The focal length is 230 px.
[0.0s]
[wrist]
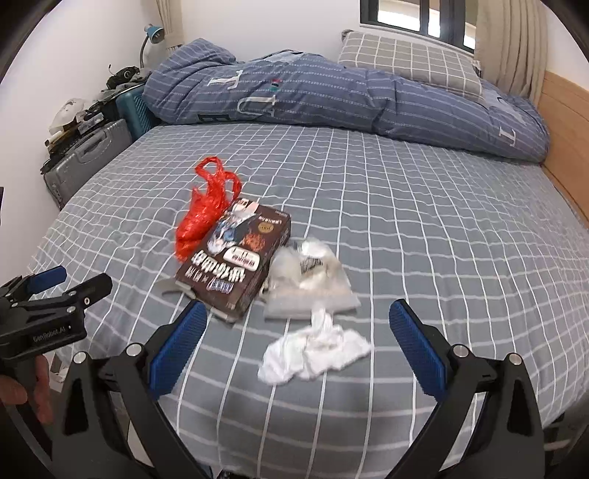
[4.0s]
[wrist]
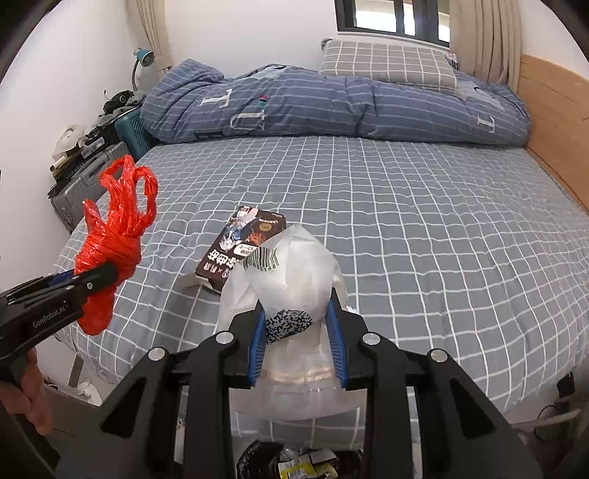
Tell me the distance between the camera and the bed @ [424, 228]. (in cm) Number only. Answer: 38.7
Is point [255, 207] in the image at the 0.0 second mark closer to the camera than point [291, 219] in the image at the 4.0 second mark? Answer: yep
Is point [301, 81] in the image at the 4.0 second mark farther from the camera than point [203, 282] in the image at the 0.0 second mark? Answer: yep
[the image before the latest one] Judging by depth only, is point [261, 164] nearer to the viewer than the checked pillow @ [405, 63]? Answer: yep
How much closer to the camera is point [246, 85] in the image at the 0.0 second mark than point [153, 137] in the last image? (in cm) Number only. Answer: 23.9
